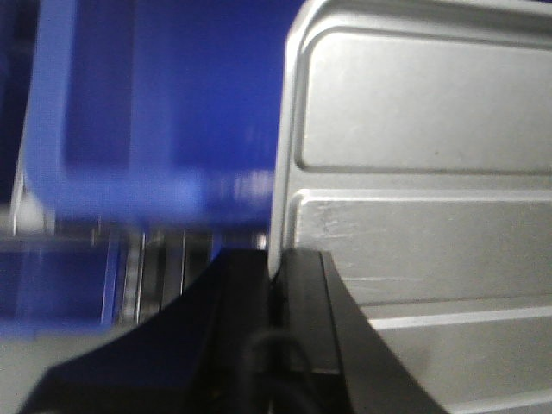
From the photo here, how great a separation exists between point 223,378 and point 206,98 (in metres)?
0.348

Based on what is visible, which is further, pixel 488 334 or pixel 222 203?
pixel 222 203

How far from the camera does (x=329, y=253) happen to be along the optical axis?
0.118 m

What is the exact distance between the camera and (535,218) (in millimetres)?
144

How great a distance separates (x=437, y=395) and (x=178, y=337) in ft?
0.391

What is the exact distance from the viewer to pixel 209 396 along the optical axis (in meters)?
0.063

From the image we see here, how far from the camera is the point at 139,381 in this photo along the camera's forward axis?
0.053 m

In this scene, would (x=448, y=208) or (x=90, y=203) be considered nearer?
(x=448, y=208)

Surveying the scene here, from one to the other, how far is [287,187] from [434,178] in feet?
0.158

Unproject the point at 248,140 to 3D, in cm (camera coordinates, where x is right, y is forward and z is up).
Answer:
(-1.6, 38.7, 4.4)

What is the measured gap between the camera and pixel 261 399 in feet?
0.219

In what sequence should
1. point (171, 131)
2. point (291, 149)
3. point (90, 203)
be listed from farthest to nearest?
point (171, 131) → point (90, 203) → point (291, 149)

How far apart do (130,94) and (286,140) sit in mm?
284

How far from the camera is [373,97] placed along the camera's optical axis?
0.414 feet

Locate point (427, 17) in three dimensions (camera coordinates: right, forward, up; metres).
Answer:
(0.048, 0.126, 0.051)

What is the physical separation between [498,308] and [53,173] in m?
0.189

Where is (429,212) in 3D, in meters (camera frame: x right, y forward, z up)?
(0.052, 0.136, -0.008)

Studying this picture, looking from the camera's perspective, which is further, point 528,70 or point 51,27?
point 51,27

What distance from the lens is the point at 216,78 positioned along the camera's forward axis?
40.0 cm

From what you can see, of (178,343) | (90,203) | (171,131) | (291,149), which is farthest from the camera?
(171,131)

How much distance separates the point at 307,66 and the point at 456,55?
4.7cm

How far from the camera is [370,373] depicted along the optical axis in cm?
6.5

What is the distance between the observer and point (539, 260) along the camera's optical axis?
0.483 ft
